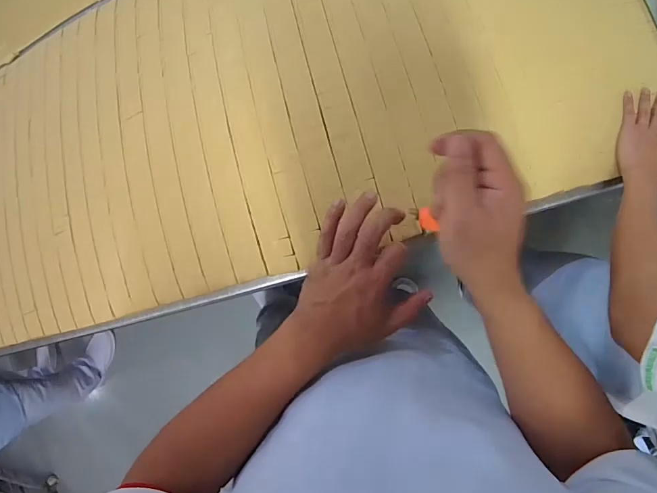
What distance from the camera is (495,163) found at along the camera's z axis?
0.984ft

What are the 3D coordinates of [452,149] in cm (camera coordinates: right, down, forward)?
(9.4, -7.5, 30.6)

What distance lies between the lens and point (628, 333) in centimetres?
29.8

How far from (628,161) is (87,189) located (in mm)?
726

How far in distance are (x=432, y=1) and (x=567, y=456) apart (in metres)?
0.565

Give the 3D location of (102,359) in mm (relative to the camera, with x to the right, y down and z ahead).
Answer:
(-967, 467, 1528)

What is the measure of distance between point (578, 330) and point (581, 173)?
0.686ft

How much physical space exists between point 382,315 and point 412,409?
4.40 inches

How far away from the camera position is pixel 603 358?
1.389 feet

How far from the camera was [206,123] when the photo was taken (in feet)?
1.641

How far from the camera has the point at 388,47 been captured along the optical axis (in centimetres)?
48.6

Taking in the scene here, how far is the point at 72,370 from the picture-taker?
1303 millimetres

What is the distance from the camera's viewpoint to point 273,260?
0.494 m

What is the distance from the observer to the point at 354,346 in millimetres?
426

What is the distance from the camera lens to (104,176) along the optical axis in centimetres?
51.5

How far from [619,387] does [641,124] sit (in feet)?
1.177

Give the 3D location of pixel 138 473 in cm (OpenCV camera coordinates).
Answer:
(-19.1, 21.1, 32.6)
